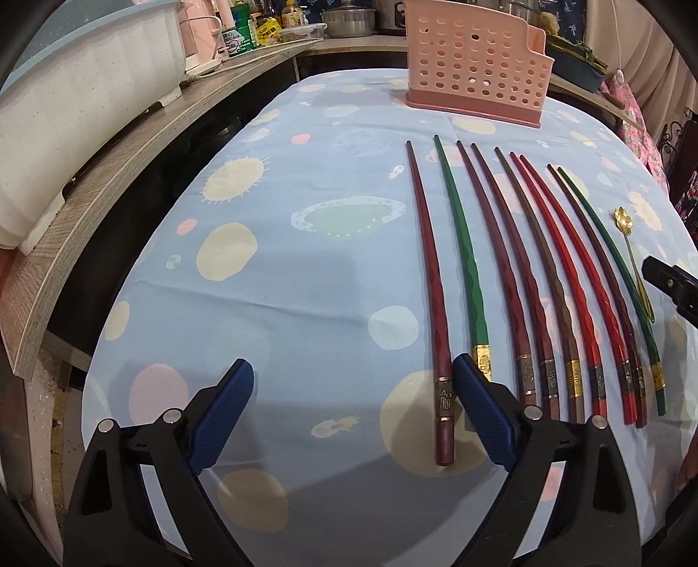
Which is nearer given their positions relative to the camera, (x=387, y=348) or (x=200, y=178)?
(x=387, y=348)

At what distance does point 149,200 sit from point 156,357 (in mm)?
531

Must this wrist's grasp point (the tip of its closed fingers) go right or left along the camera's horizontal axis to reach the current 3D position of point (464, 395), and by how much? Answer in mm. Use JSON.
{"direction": "right", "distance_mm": 47}

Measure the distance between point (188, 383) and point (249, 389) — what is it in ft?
0.146

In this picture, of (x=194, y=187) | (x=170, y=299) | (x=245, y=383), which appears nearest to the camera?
(x=245, y=383)

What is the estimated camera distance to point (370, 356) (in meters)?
0.121

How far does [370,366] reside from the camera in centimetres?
11.9

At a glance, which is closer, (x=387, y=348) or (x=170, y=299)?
(x=387, y=348)

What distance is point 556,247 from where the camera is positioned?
0.467 ft

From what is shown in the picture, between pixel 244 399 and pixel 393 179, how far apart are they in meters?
0.171

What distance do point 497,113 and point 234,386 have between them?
14.50 inches

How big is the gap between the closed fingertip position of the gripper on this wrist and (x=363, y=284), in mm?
37

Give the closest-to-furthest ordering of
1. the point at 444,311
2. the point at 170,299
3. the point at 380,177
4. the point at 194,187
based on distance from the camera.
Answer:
1. the point at 444,311
2. the point at 170,299
3. the point at 380,177
4. the point at 194,187

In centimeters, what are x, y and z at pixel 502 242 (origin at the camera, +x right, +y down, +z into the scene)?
(9.4, -2.5, 14.6)

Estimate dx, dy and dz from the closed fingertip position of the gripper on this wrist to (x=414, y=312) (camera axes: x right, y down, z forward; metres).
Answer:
(0.032, -0.020, 0.000)

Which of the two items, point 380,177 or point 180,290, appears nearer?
point 180,290

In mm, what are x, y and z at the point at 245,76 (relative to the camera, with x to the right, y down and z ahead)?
(-148, -293, 275)

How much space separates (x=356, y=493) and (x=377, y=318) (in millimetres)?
84

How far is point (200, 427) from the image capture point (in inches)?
2.51

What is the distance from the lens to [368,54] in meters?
0.494

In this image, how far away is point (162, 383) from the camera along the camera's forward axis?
119mm

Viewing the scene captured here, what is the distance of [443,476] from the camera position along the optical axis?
0.285 feet

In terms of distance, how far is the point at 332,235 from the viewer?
163 millimetres

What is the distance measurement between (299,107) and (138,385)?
0.349 meters

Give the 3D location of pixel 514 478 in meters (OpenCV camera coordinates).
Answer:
(0.039, 0.046, 0.041)

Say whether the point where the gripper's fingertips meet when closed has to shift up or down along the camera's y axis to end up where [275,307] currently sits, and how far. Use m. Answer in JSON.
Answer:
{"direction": "up", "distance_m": 0.021}

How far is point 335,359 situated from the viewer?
12.2cm
